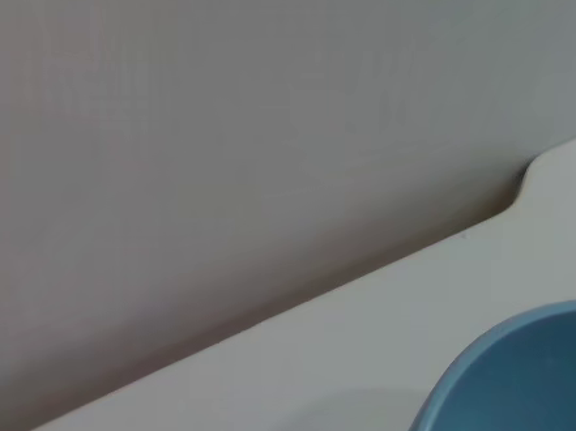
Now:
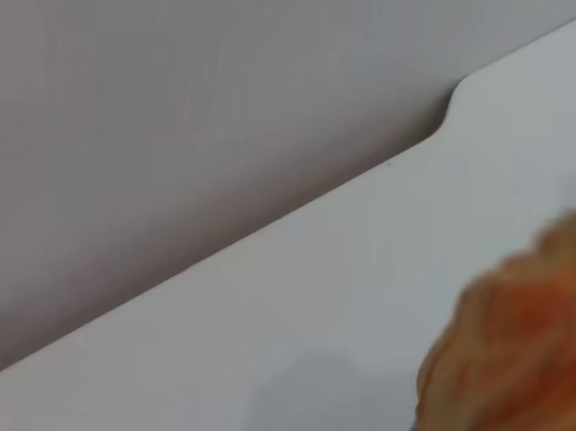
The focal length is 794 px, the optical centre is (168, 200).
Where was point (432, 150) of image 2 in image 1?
[504, 228]
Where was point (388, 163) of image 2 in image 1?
[459, 237]
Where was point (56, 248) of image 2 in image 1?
[128, 296]
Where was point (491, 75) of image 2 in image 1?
[566, 156]
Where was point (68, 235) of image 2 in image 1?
[141, 284]
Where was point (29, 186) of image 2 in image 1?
[112, 234]
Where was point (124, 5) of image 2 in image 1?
[226, 70]
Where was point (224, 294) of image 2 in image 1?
[288, 356]
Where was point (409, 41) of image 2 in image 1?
[490, 118]
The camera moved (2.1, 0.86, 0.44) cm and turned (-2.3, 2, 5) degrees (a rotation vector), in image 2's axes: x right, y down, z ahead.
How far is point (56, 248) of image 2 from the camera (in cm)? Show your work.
Match in image 1: (128, 296)
Lens distortion: small
Without the rotation = (128, 296) rotated by (2.3, -2, -5) degrees = (108, 268)
Disparity in x = 108 - 56 = 52 px
Pixels from centre = 108 - 168 = -60 px
Depth = (focal length * move right - pixels from centre * move ahead) / disparity = (794 * 2.1 - (-60) * 0.44) / 52 = (1667.4 - (-26.4)) / 52 = 1693.8 / 52 = 32.6 cm
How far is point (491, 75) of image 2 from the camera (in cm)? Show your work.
Match in image 1: (566, 156)
Lens distortion: too large to triangulate
Estimated depth ~ 44.6 cm
